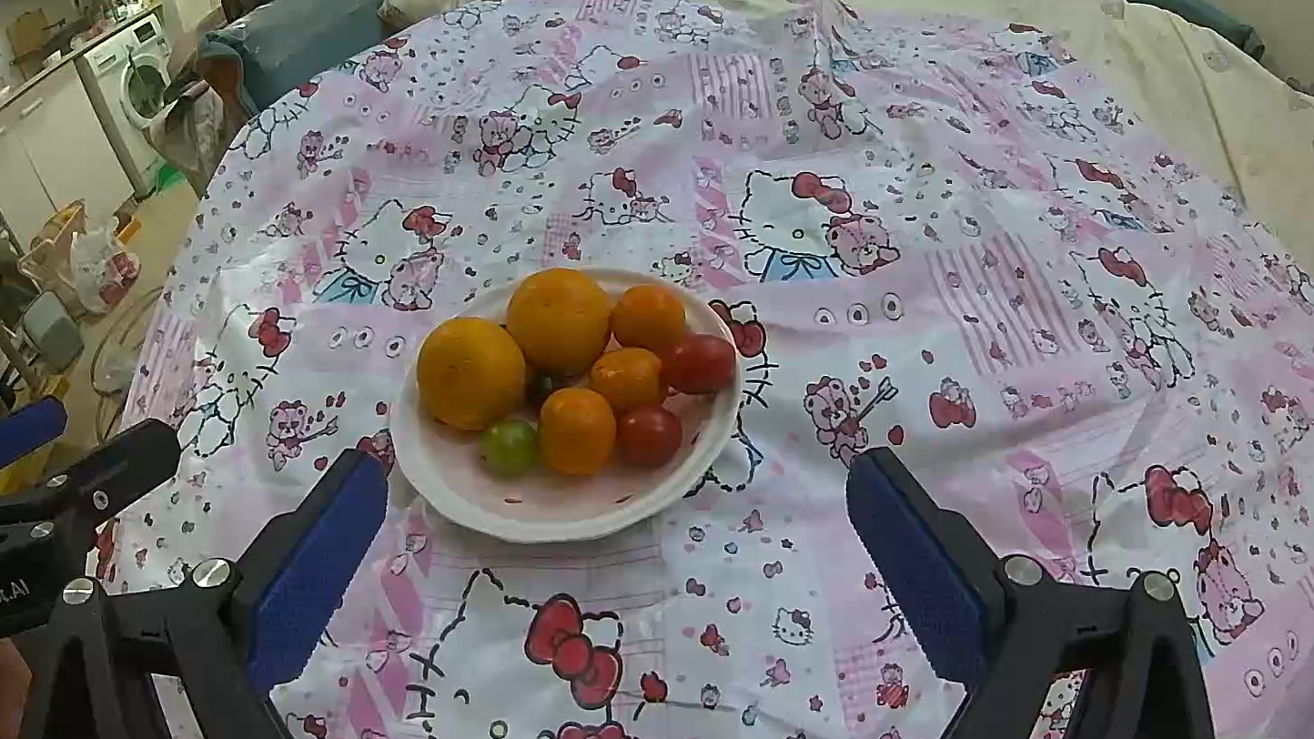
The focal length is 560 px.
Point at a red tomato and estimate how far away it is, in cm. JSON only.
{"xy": [702, 361], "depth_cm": 28.4}
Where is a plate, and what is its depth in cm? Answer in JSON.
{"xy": [535, 509], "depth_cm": 26.6}
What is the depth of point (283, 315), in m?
0.369
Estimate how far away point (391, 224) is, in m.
0.451
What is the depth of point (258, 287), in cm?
39.2
